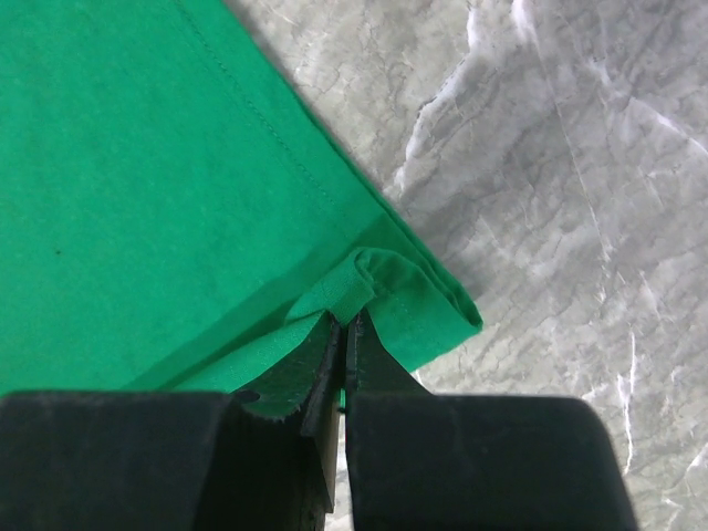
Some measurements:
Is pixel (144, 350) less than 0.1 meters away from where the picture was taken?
No
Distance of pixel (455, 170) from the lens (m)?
0.160 meters
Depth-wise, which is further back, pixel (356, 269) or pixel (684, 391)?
Pixel (684, 391)
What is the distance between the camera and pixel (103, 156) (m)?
0.170 meters
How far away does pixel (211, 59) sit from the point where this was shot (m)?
0.152 meters
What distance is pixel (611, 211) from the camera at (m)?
0.161 meters
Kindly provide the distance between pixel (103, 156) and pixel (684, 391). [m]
0.264 meters
